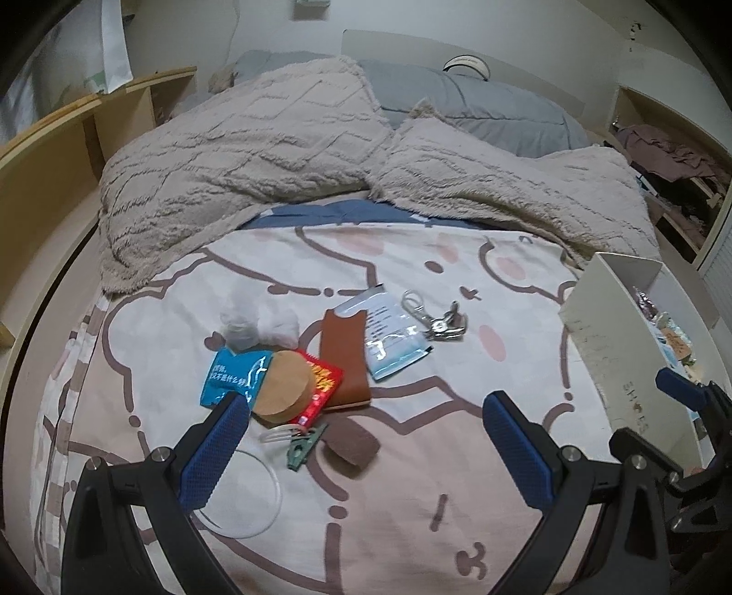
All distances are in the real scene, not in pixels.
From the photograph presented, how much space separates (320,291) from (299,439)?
175 mm

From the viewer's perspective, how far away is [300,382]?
222 mm

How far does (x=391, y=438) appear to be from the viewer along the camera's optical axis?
0.226 m

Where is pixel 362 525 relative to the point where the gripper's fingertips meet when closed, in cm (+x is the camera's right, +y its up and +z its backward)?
(-0.1, -12.9, -4.2)

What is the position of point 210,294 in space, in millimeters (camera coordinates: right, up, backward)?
(-182, 23, -301)

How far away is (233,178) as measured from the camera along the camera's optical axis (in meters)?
0.368

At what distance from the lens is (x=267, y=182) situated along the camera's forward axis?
41.0 centimetres

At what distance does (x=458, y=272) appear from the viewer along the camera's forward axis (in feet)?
1.180

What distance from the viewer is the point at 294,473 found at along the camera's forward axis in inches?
7.75

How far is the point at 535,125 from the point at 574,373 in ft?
2.590

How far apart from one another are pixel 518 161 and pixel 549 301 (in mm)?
388

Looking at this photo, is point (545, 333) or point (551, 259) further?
point (551, 259)

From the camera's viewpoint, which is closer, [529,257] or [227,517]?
[227,517]

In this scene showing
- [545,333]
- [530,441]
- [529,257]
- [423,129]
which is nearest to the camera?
[530,441]

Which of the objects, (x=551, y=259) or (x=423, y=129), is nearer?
(x=551, y=259)

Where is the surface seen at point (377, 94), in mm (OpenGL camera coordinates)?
(38, 570, -567)

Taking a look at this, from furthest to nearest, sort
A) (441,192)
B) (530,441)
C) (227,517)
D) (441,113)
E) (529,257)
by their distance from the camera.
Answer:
(441,113)
(441,192)
(529,257)
(227,517)
(530,441)

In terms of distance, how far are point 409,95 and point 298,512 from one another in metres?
0.859

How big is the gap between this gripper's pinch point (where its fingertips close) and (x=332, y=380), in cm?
11.3

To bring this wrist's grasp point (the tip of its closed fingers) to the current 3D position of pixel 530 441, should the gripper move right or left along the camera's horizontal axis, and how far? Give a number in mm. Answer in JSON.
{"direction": "right", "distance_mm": 53}

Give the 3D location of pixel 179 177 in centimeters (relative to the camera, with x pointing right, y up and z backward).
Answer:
(-27.3, 20.2, -31.6)

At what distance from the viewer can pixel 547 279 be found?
1.205 ft

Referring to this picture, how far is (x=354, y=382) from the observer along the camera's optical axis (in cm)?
24.2

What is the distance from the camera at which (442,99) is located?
589mm

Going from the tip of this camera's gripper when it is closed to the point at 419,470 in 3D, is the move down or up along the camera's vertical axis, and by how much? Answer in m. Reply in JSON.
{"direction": "down", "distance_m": 0.096}

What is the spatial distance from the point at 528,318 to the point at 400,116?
60.9 centimetres

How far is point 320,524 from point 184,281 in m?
0.313
